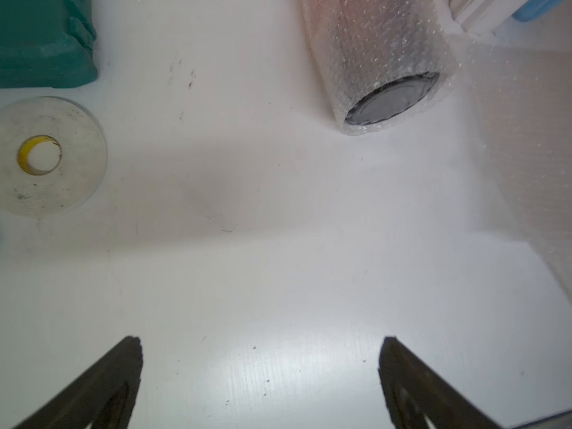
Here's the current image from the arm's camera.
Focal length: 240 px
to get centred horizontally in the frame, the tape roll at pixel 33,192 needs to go right.
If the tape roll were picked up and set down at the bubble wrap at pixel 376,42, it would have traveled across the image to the right.
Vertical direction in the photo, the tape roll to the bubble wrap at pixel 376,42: up.
